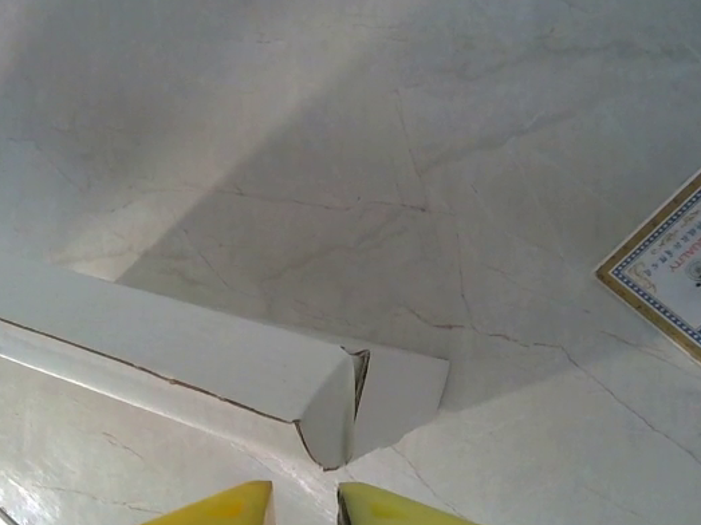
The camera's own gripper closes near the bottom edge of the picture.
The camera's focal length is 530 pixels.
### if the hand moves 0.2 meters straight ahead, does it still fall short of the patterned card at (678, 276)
No

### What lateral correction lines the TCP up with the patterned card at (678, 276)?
0.132 meters right

